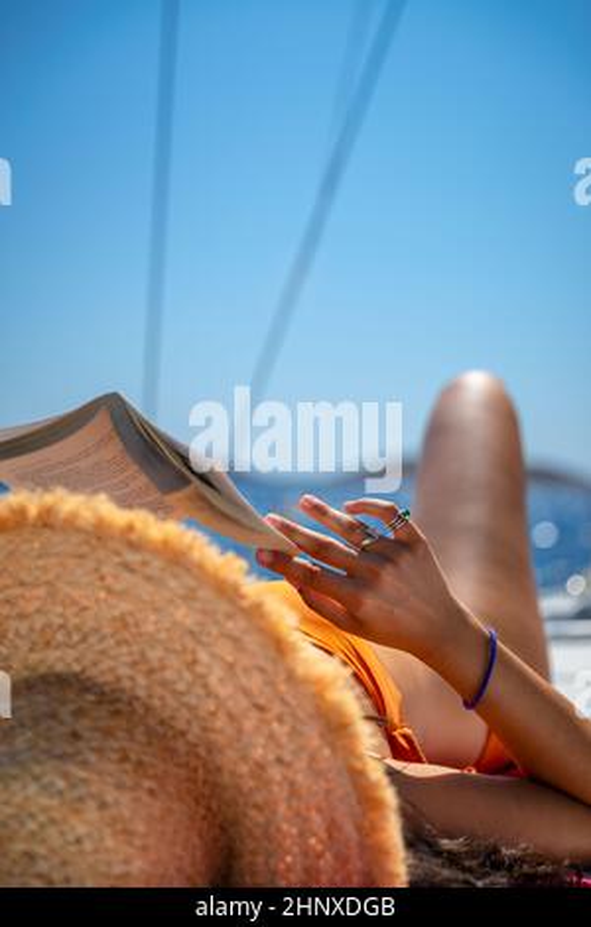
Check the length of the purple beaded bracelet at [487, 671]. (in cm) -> Around 6.2 cm, longest side.
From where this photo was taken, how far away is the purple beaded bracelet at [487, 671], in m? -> 1.185 m from the camera.
